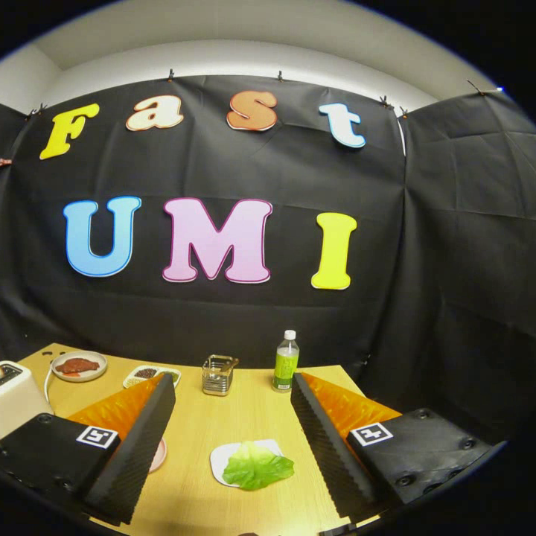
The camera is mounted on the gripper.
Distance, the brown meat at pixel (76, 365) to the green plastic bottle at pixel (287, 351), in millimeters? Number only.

680

